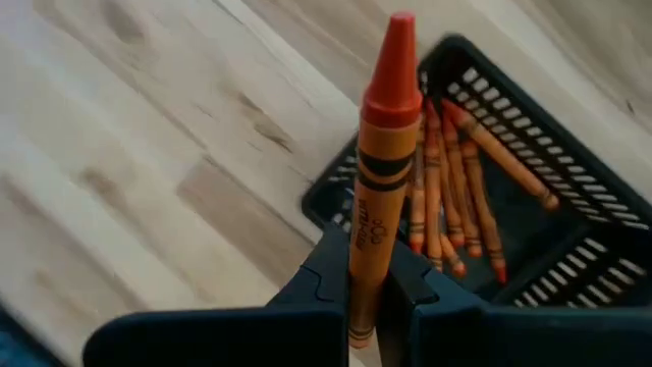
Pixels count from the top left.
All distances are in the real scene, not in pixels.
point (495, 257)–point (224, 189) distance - 18.6 cm
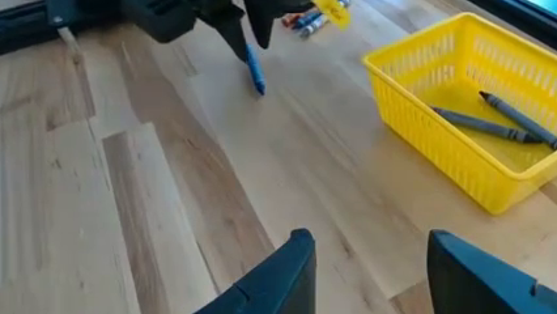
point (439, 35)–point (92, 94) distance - 33.0 cm
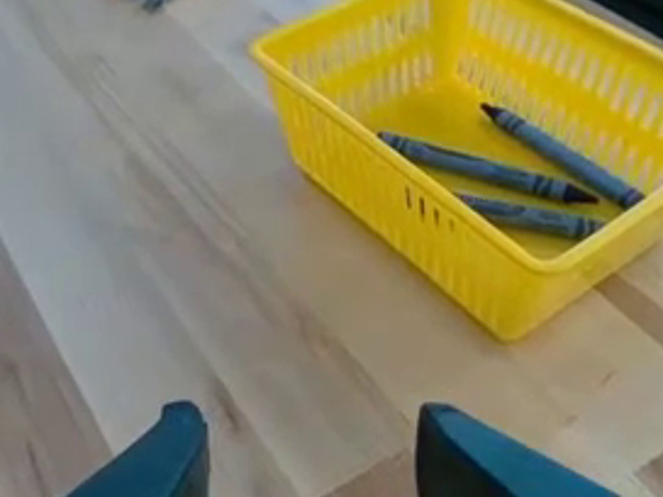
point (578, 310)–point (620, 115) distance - 8.0 cm
